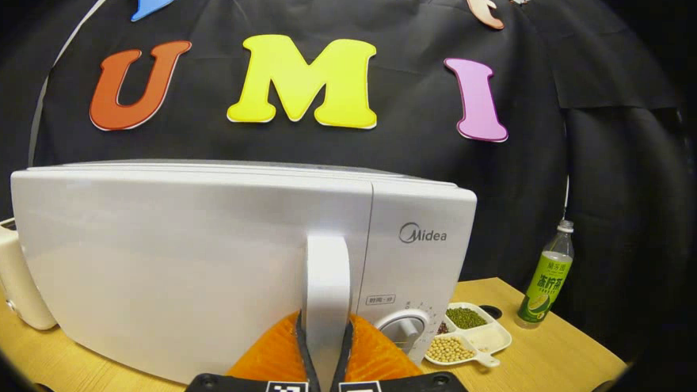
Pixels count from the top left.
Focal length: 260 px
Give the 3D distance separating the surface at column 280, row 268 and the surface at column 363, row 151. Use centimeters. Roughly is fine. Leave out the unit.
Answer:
46
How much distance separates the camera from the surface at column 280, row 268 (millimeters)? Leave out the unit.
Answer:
124
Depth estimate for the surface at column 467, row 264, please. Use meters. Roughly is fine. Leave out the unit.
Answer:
0.61
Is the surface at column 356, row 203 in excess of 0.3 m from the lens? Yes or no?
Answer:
No
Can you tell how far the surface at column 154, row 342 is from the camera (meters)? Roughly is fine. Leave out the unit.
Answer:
0.11
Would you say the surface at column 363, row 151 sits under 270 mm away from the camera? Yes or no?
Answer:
No
